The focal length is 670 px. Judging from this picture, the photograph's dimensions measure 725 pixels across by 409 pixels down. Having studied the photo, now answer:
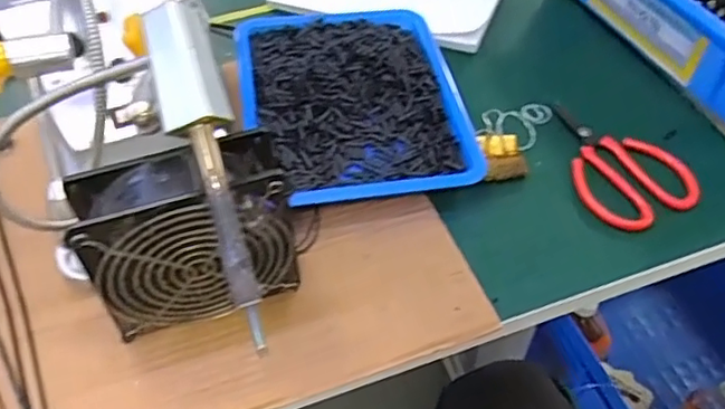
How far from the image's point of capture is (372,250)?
478 mm

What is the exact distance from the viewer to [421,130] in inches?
21.01

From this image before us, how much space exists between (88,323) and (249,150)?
0.171 m

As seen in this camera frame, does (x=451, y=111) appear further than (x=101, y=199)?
Yes

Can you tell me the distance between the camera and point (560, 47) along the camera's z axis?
620 mm

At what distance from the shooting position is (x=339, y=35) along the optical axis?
57.9 centimetres

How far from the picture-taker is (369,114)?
54.8 cm

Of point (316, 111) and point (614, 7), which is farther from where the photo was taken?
point (614, 7)

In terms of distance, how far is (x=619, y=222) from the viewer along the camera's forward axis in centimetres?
48.5

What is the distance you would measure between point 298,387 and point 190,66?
0.207 meters

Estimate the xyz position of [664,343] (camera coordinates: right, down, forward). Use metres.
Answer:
(0.499, 0.230, 1.134)

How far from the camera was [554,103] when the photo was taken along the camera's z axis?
0.567 metres

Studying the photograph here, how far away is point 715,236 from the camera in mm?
512

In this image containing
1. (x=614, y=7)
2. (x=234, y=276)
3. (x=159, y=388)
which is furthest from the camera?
(x=614, y=7)

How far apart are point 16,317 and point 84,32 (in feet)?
0.686

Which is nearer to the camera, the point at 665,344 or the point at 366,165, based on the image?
the point at 366,165

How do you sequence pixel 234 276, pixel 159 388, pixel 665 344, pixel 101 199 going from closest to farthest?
pixel 234 276, pixel 101 199, pixel 159 388, pixel 665 344

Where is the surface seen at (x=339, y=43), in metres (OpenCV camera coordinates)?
(-0.020, -0.140, 0.572)

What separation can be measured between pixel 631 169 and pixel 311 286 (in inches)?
10.40

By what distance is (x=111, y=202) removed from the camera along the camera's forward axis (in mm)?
369

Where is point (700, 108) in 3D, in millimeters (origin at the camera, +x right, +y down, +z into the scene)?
(280, -80, 562)

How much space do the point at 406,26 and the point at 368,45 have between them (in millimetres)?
60

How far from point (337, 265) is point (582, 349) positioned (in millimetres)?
519
